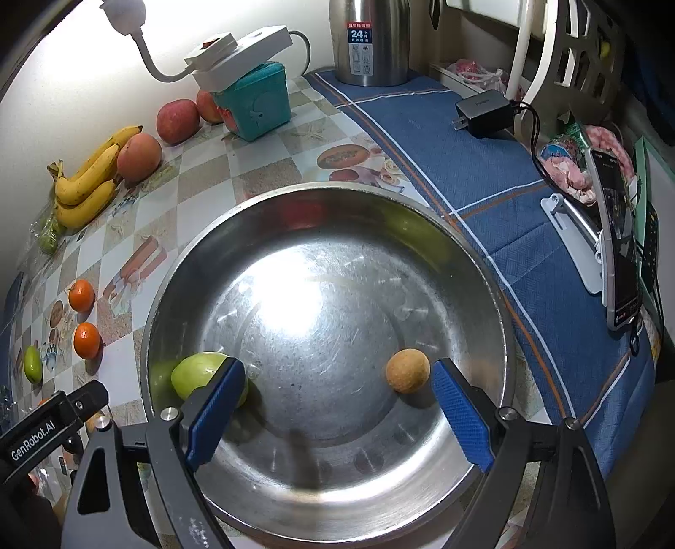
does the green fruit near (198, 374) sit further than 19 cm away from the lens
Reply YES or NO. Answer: NO
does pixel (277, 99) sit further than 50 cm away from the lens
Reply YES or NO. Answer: NO
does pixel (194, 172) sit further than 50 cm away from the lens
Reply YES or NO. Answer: NO
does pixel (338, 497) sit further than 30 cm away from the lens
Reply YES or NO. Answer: NO
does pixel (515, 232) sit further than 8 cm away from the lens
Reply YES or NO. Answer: YES
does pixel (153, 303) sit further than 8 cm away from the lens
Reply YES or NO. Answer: YES
